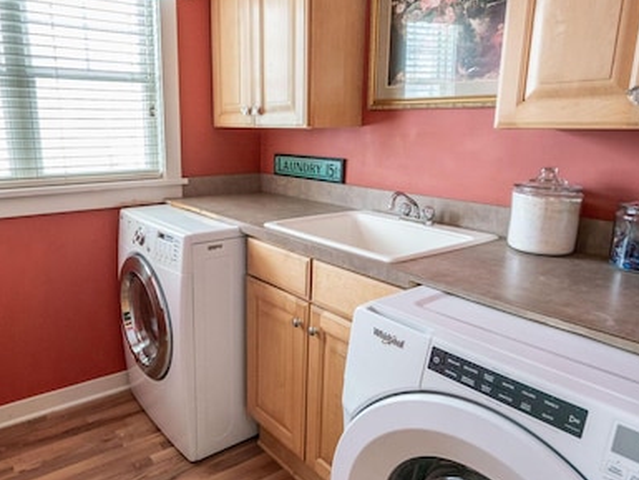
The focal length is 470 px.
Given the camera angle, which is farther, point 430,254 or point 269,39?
point 269,39

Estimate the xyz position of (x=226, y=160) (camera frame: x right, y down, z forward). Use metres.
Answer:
(-0.52, -0.44, 2.55)

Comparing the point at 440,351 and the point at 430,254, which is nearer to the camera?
the point at 440,351

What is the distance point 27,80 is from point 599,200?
2150 mm

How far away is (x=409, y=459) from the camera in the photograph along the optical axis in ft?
3.43

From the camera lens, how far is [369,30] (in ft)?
6.57

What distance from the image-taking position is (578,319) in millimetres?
1029

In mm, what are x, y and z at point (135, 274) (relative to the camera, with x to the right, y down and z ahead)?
(-819, 154, 2005)

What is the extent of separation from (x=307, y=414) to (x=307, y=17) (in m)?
1.47

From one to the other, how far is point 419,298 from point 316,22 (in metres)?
1.22

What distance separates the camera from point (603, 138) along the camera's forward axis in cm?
151

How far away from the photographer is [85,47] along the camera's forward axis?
1978 mm

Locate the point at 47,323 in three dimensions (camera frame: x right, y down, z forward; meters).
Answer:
(-1.27, 0.39, 2.06)

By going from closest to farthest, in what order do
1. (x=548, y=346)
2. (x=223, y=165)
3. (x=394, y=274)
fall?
(x=548, y=346)
(x=394, y=274)
(x=223, y=165)

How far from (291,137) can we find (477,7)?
1.08m

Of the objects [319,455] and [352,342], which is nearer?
[352,342]

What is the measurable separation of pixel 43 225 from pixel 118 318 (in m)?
0.59

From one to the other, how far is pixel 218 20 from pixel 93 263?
133 cm

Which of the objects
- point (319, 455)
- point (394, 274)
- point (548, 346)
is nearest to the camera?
point (548, 346)

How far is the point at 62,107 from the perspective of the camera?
1.97 m

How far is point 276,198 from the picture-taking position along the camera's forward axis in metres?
2.46

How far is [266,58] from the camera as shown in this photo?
2029 millimetres

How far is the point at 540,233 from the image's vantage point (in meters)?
1.49
